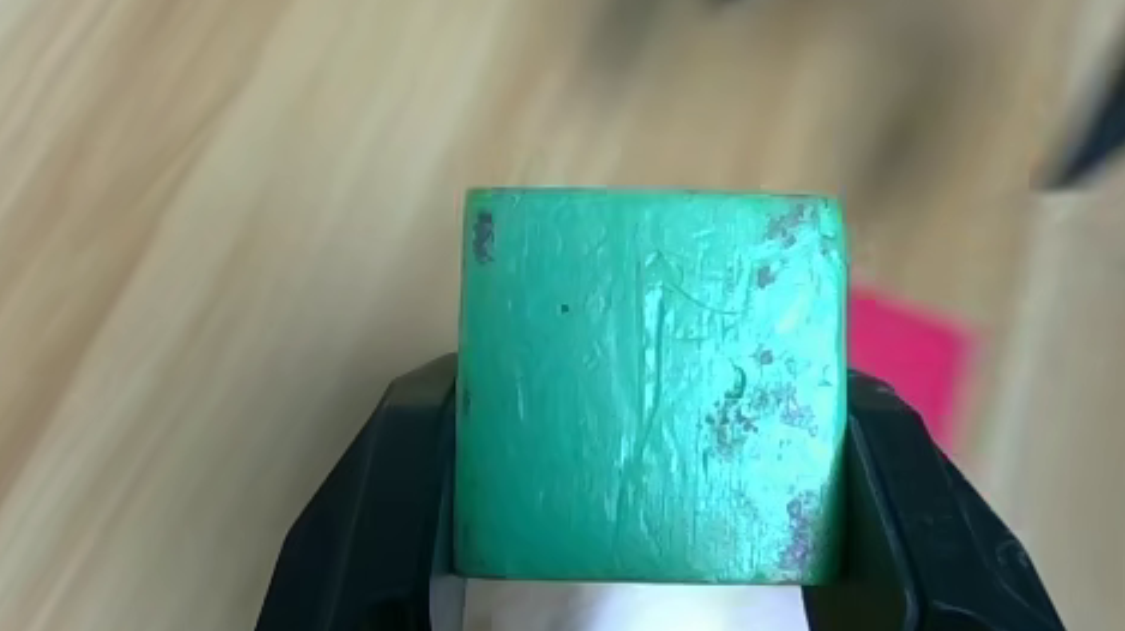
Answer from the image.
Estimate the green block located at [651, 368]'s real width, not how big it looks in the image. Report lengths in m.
about 0.038 m
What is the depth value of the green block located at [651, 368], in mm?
about 91 mm
